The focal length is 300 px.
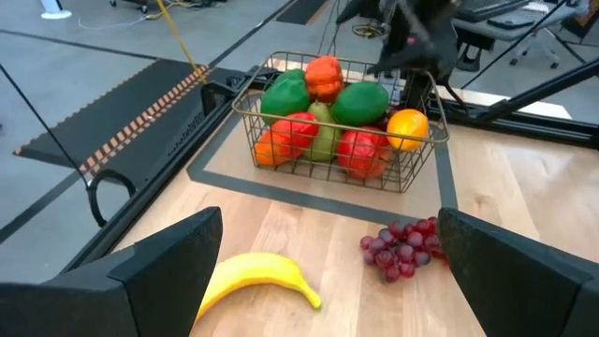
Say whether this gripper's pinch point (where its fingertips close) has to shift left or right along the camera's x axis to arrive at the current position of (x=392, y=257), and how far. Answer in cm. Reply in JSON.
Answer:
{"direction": "right", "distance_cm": 9.3}

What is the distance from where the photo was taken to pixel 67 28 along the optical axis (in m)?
3.27

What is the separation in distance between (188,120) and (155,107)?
324 millimetres

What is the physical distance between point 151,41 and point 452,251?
374.3 centimetres

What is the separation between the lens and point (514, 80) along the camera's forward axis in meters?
3.04

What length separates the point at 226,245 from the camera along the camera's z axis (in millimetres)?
380

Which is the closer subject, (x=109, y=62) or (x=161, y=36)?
(x=109, y=62)

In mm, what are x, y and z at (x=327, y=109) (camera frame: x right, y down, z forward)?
(39, -97, 472)

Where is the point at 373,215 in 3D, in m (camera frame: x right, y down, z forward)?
(0.102, 0.063, 0.431)

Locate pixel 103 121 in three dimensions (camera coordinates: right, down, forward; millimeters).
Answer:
(-1336, -338, 2022)

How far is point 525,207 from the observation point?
0.46 metres

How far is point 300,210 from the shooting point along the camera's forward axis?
43.1cm

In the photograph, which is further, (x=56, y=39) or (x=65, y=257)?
(x=56, y=39)

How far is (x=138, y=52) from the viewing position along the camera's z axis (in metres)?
2.94

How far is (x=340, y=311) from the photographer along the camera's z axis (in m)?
0.33

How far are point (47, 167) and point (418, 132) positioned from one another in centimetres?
203.7

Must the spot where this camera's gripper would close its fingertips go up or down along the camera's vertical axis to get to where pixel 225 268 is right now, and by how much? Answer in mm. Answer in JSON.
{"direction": "down", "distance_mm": 83}

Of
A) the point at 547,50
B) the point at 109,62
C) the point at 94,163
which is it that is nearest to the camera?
the point at 94,163

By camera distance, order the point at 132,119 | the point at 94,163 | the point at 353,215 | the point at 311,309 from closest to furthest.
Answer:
the point at 311,309, the point at 353,215, the point at 94,163, the point at 132,119

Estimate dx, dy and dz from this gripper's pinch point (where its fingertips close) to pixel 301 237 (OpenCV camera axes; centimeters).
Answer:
(-1.0, 6.7, 28.7)

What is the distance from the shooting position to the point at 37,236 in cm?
134.2

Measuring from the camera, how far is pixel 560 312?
62 millimetres

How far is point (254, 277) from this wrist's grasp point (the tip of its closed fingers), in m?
0.24

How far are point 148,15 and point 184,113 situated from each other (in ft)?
8.04

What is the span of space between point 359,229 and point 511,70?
371.1 centimetres

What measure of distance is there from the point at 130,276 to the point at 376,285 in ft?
1.09

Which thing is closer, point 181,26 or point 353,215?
point 353,215
